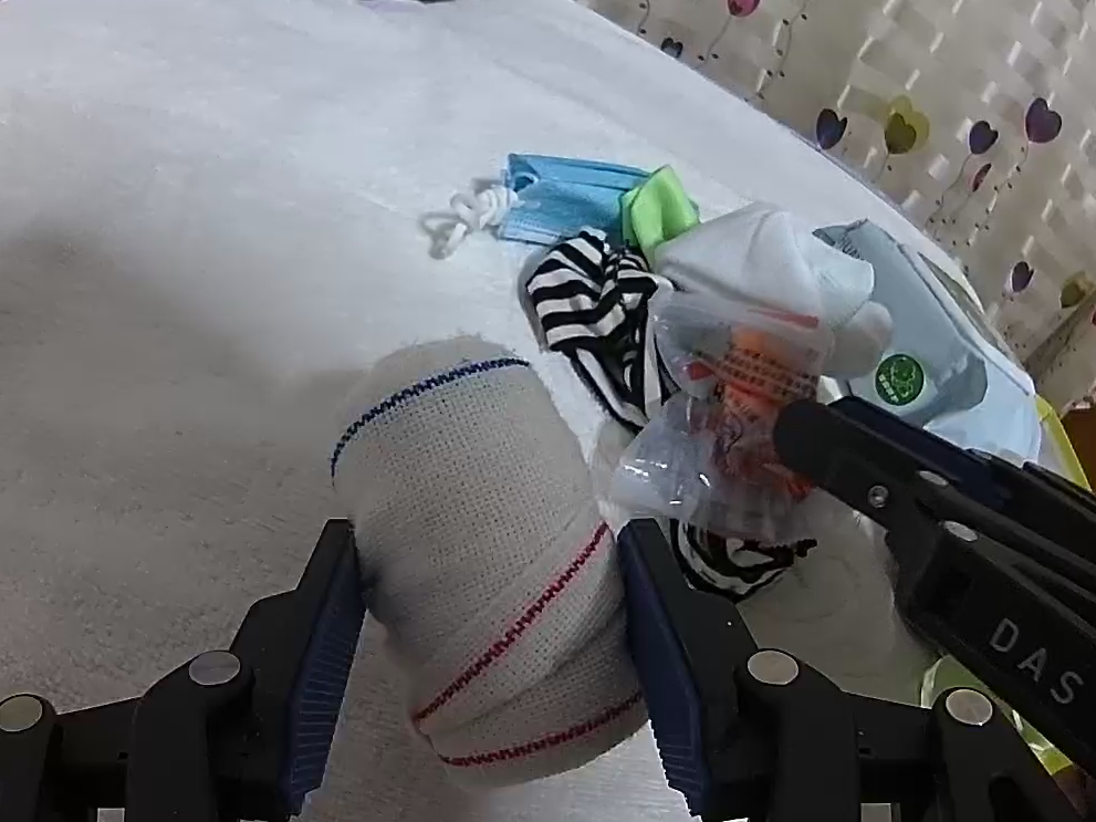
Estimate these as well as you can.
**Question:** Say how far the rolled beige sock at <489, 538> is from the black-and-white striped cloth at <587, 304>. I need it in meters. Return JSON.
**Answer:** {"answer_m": 0.125}

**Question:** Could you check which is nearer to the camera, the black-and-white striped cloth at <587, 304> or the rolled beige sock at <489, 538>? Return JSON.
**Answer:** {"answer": "rolled beige sock"}

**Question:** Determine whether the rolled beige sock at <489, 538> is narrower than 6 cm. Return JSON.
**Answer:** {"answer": true}

